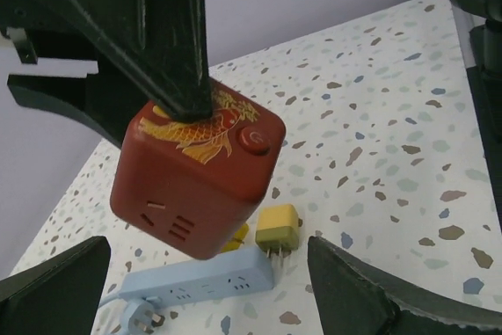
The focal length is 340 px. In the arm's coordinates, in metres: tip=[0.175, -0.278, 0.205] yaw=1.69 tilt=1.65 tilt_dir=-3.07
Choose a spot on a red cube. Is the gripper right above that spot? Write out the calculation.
Red cube: pixel (190, 183)
Spot straight below the gripper: (207, 243)
Offset right in the image ≈ 0.013 m, ignoring height (the point only appears left of the landing spot because of the viewpoint)
Offset up in the image ≈ -0.002 m
Image right, in the arm's axes = (cos(yaw), sin(yaw)) = (cos(1.69), sin(1.69)) = (-0.119, 0.993)
Image up, in the arm's axes = (-sin(yaw), cos(yaw)) = (-0.993, -0.119)
Move = offset right * image right + offset up * image up = 0.013 * (-0.119, 0.993) + (-0.002) * (-0.993, -0.119) = (0.000, 0.013) m
Goal = tip + move = (0.175, -0.278) + (0.000, 0.013) = (0.175, -0.265) m
Length of the move = sqrt(0.000^2 + 0.013^2) = 0.013 m
Lined up (within 0.02 m)? 0.013 < 0.02, so yes
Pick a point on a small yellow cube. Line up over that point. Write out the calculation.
Small yellow cube: pixel (278, 221)
Spot straight below the gripper: (207, 243)
Offset right in the image ≈ -0.018 m, ignoring height (the point only appears right of the landing spot because of the viewpoint)
Offset up in the image ≈ 0.146 m
Image right, in the arm's axes = (cos(yaw), sin(yaw)) = (cos(1.69), sin(1.69)) = (-0.119, 0.993)
Image up, in the arm's axes = (-sin(yaw), cos(yaw)) = (-0.993, -0.119)
Move = offset right * image right + offset up * image up = -0.018 * (-0.119, 0.993) + 0.146 * (-0.993, -0.119) = (-0.143, -0.035) m
Goal = tip + move = (0.175, -0.278) + (-0.143, -0.035) = (0.032, -0.313) m
Length of the move = sqrt((-0.143)^2 + (-0.035)^2) = 0.147 m
Lined up to begin with (within 0.02 m)? 0.147 >= 0.02, so no
